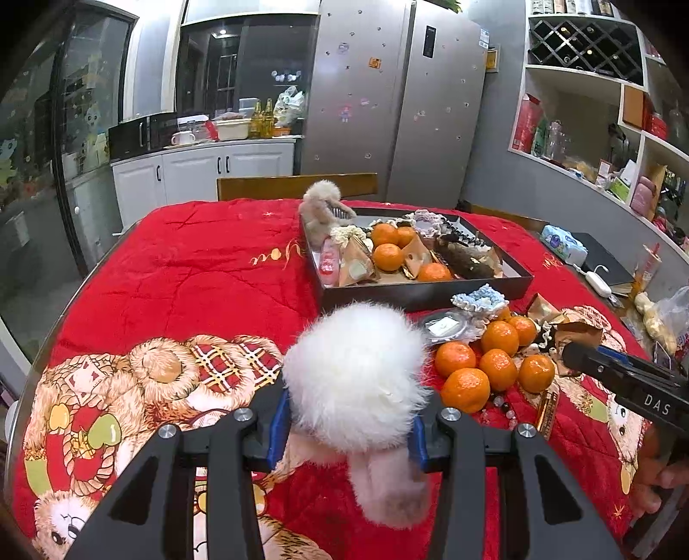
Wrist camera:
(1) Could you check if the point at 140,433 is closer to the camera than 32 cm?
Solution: Yes
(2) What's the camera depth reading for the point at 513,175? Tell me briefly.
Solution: That's 98.6 cm.
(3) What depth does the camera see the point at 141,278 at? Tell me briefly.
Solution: The camera is 26.6 cm from the point at 141,278.
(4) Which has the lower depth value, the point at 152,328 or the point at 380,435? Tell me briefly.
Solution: Going with the point at 380,435.
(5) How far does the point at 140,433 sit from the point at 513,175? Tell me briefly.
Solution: Around 145.7 cm.
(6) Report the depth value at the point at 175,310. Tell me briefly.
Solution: About 23.7 cm.
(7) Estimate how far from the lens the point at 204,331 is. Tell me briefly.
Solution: Somewhere near 22.2 cm.
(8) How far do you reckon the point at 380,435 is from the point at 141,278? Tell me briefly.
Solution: I'd say 34.3 cm.
